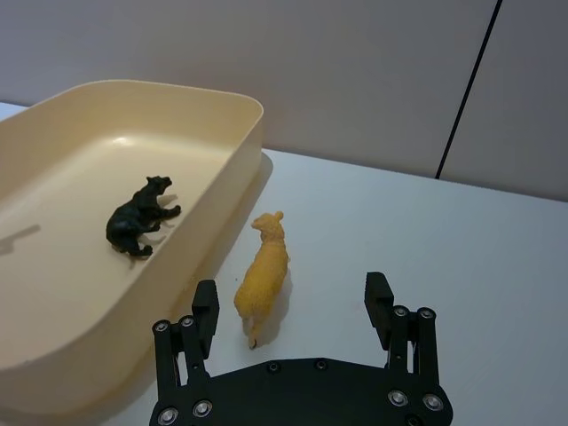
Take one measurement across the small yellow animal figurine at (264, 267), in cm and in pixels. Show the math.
Real size ≈ 10.1 cm
Opposite edges: (248, 338), (278, 211)
Size in pixels = √((278 − 248)² + (338 − 211)²) = 130 px
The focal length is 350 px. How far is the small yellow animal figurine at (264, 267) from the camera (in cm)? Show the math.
Distance = focal length × real size ÷ size in pixels = 350 × 10.1 ÷ 130 = 27.2 cm
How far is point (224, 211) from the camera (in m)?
0.33
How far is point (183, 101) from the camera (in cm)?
43.9
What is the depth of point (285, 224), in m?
0.37
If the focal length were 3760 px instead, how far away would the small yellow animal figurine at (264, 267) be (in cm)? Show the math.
Distance = focal length × real size ÷ size in pixels = 3760 × 10.1 ÷ 130 = 292.1 cm
